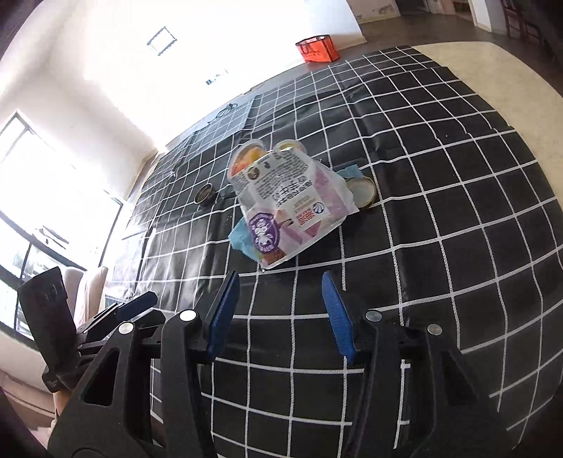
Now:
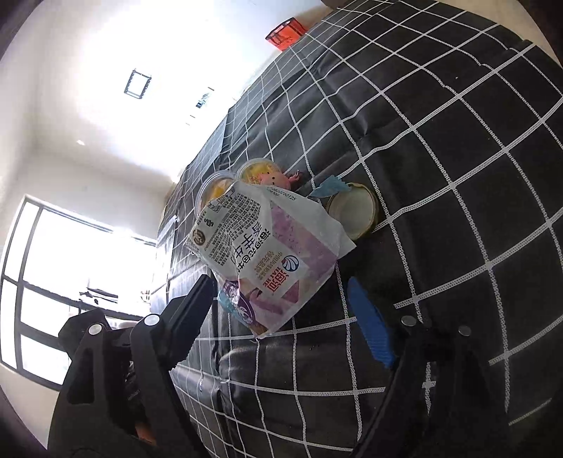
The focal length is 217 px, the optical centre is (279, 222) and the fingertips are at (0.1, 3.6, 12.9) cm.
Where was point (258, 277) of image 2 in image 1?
[294, 211]
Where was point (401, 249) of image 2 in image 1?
[386, 219]
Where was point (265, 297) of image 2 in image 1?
[293, 228]
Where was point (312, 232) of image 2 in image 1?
[337, 192]
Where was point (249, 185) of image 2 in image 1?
[303, 152]
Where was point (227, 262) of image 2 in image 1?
[268, 198]
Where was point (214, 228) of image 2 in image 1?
[268, 171]
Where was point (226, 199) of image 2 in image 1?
[287, 154]
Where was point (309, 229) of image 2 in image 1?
[336, 190]
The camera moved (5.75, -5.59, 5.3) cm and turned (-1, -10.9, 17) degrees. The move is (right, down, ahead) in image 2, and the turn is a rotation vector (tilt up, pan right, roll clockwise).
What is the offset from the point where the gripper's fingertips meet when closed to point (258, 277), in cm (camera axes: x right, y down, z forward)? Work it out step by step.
Match in image 1: (294, 211)
Lens distortion: small
Without the rotation = (294, 211) rotated by (1, 10.9, -17) degrees = (331, 197)
Parallax in y = 197 - 277 = -80 px
Pixels from centre = 197 - 222 = -25 px
Depth = (focal length * move down - pixels from centre * move ahead) / parallax = (217 * (-5.59) - (-25) * 5.3) / (-80) = (-1213.03 - (-132.5)) / (-80) = -1080.53 / (-80) = 13.5 cm
Right of the camera = (x - centre x) * depth / focal length = (258 - 279) * 13.5 / 217 = -1.3 cm
Down from the camera = (y - centre y) * depth / focal length = (277 - 222) * 13.5 / 217 = 3.4 cm
From the fingertips = (right, down, depth) - fingertips = (-1.3, 3.4, 13.5) - (0.1, 3.6, 12.9) = (-1.4, -0.2, 0.6) cm
Between the fingers? maybe
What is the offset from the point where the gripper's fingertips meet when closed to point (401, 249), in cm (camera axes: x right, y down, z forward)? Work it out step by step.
Match in image 1: (386, 219)
Lens distortion: too large to triangulate
Depth by eye ~ 11.2 cm
Right of the camera ~ 7.1 cm
Down from the camera ~ 1.6 cm
From the fingertips = (right, down, depth) - fingertips = (7.1, 1.6, 11.2) - (0.1, 3.6, 12.9) = (7.0, -2.0, -1.7) cm
Between the fingers? no
